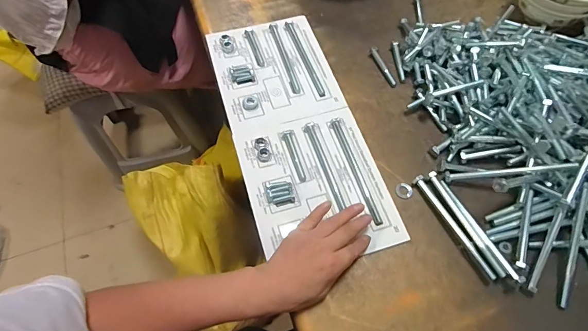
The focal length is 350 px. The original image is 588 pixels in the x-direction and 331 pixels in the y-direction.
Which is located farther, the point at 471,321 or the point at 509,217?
the point at 509,217

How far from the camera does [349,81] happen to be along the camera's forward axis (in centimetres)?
59.5

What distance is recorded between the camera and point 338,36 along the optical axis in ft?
2.120

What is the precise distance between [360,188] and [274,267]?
17.2 centimetres

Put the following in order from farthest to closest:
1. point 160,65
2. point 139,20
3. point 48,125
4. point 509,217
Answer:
point 48,125
point 160,65
point 139,20
point 509,217

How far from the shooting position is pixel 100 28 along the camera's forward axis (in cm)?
77.7

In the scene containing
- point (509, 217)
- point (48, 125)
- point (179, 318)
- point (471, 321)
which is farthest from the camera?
point (48, 125)

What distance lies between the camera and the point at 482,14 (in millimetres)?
685

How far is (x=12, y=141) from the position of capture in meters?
1.461

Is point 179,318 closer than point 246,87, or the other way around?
point 179,318

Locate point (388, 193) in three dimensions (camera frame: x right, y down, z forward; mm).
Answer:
(134, 39, 499)

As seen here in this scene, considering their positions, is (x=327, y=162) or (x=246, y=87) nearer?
(x=327, y=162)

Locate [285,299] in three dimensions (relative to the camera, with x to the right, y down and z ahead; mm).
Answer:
(-9, 146, 386)

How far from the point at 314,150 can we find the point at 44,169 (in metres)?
1.375

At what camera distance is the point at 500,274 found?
42.8 centimetres

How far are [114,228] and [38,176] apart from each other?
445mm

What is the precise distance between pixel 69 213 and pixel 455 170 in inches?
49.63

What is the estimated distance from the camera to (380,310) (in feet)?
1.414

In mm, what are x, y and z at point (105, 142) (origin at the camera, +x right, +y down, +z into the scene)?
(-624, -78, 1172)

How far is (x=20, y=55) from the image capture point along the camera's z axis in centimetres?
140.9

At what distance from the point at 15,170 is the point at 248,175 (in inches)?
55.18

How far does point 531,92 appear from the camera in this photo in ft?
1.759

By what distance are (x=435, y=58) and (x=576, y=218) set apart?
308 millimetres
